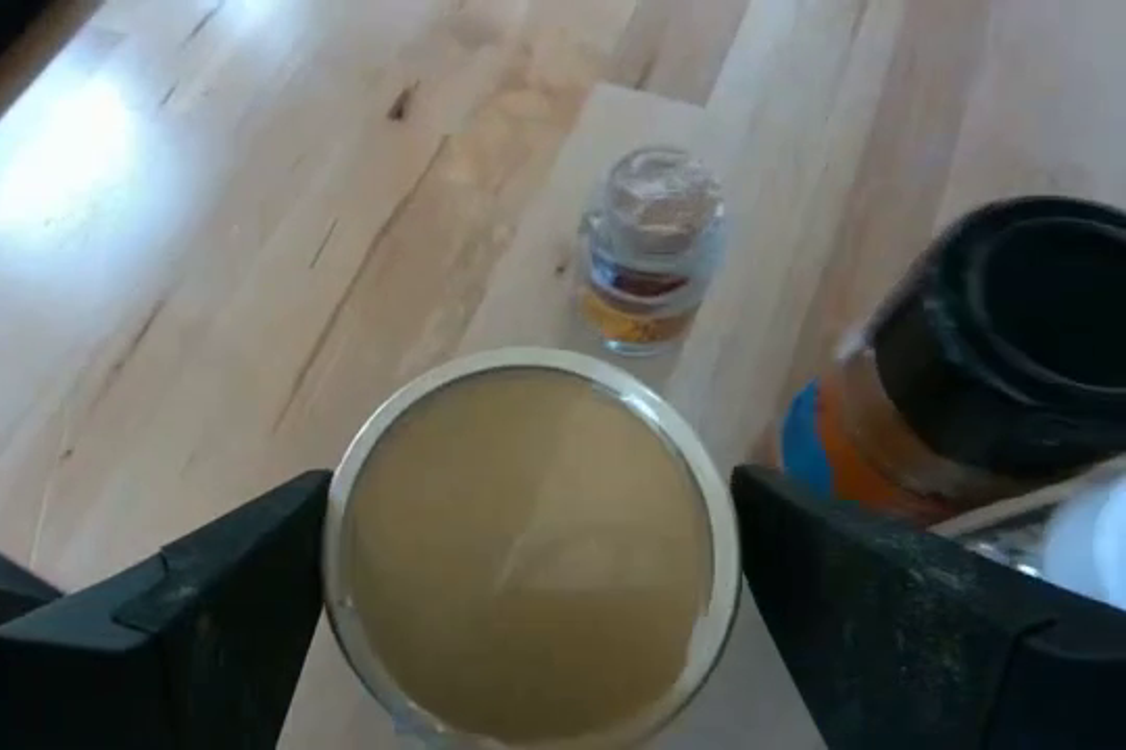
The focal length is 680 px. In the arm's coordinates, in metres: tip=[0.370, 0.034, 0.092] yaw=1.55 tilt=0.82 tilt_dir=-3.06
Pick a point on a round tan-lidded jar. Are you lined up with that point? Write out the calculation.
Round tan-lidded jar: at (534, 571)
Spot straight below the gripper: (525, 497)
Gap right in the picture: about 0.001 m
Gap up in the picture: about -0.013 m
Picture right, in the arm's axes = (cos(yaw), sin(yaw)) = (cos(1.55), sin(1.55)) = (0.021, 1.000)
Picture up, in the arm's axes = (-sin(yaw), cos(yaw)) = (-1.000, 0.021)
Move = gap right * picture right + gap up * picture up = 0.001 * (0.021, 1.000) + (-0.013) * (-1.000, 0.021) = (0.013, 0.001) m
Target = tip + move = (0.370, 0.034) + (0.013, 0.001) = (0.383, 0.035) m
Length of the move = sqrt(0.013^2 + 0.001^2) = 0.013 m
Lined up (within 0.02 m)? 0.013 < 0.02, so yes
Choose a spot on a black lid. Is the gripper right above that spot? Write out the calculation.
Black lid: at (997, 340)
Spot straight below the gripper: (525, 497)
Gap right in the picture: about 0.075 m
Gap up in the picture: about 0.020 m
Picture right, in the arm's axes = (cos(yaw), sin(yaw)) = (cos(1.55), sin(1.55)) = (0.021, 1.000)
Picture up, in the arm's axes = (-sin(yaw), cos(yaw)) = (-1.000, 0.021)
Move = gap right * picture right + gap up * picture up = 0.075 * (0.021, 1.000) + 0.020 * (-1.000, 0.021) = (-0.018, 0.075) m
Target = tip + move = (0.370, 0.034) + (-0.018, 0.075) = (0.352, 0.109) m
Length of the move = sqrt((-0.018)^2 + 0.075^2) = 0.077 m
Lined up (within 0.02 m)? 0.077 >= 0.02, so no
